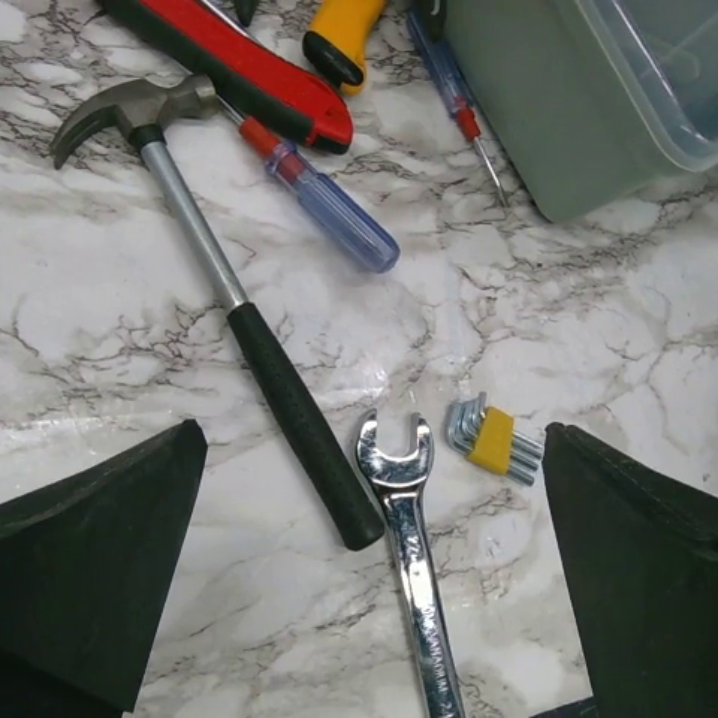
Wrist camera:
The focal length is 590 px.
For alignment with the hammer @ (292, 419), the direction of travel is left.
